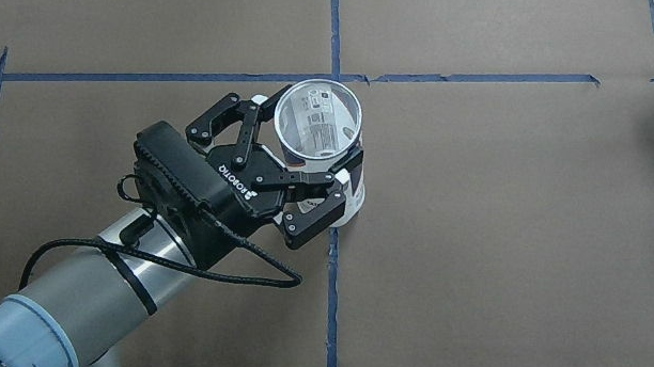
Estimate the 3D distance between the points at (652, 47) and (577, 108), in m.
0.128
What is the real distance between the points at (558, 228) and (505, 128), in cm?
13.2
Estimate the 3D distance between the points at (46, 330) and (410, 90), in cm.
51.1
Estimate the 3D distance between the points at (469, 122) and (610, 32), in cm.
22.0
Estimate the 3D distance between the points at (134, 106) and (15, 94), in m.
0.143
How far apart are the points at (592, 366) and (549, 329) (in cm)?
5.7
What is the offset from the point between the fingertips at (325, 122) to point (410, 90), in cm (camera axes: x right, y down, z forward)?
9.4, -5.2, 22.2
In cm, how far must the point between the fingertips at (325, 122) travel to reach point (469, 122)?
26.7
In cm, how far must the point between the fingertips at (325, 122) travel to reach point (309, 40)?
27.1
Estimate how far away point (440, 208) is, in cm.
83.9
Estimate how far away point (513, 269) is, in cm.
81.9
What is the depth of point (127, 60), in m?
0.902
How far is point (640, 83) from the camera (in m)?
0.897
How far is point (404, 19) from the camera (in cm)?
93.0
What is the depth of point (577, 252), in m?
0.824
